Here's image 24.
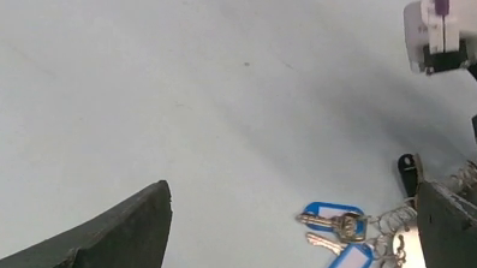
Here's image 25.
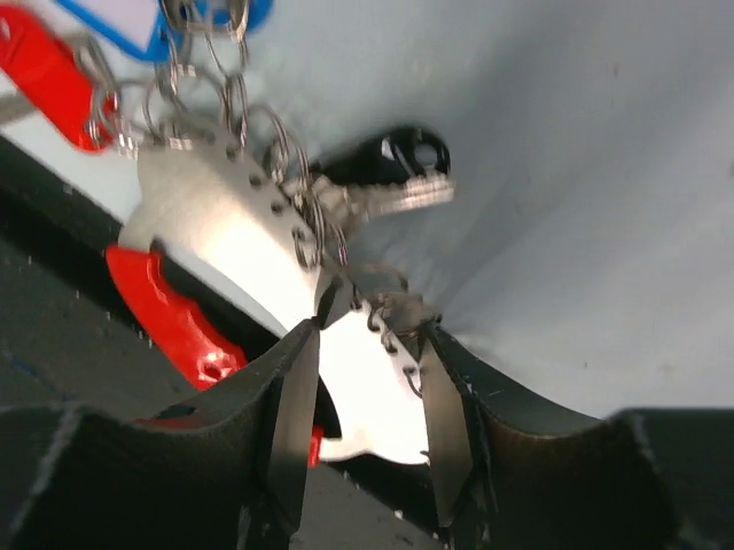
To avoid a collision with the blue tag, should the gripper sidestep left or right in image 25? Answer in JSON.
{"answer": "right"}
